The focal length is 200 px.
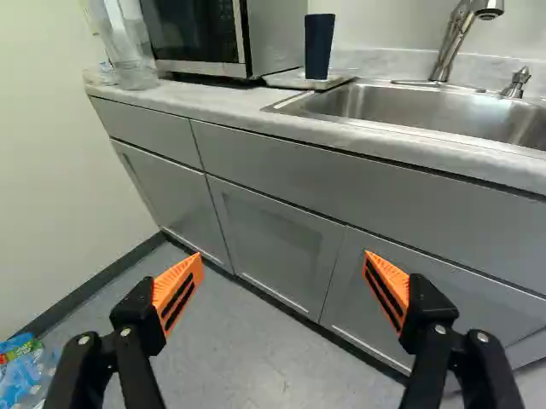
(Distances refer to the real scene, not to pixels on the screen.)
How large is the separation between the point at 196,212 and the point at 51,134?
495 mm

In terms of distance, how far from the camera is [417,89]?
571 mm

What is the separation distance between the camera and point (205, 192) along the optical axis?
1.842 ft

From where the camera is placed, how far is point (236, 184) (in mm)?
487

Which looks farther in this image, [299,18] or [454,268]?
[299,18]

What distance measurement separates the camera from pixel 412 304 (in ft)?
0.358

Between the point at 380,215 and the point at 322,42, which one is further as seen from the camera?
the point at 322,42

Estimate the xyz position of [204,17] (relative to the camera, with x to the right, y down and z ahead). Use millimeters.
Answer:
(-191, -488, 501)

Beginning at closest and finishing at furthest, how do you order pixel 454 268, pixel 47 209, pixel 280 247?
pixel 454 268, pixel 280 247, pixel 47 209

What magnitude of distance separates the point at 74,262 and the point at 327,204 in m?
0.984

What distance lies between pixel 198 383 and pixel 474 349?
0.762 meters

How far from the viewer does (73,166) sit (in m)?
0.670

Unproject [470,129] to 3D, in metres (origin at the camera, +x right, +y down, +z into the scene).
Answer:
(0.515, -0.224, 0.542)

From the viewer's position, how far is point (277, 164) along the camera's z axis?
39.4 centimetres

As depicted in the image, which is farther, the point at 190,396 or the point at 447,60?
the point at 190,396

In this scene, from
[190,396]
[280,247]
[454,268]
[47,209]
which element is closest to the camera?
[454,268]

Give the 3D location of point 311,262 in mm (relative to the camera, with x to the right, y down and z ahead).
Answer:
(74, 118, 484)

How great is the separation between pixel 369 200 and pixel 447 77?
0.511 metres

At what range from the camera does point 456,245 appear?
11.48 inches

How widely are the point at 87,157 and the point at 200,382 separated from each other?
32.44 inches

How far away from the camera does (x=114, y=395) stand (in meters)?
0.551

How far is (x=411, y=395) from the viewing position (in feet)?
0.255

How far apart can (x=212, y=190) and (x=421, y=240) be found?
0.467 meters
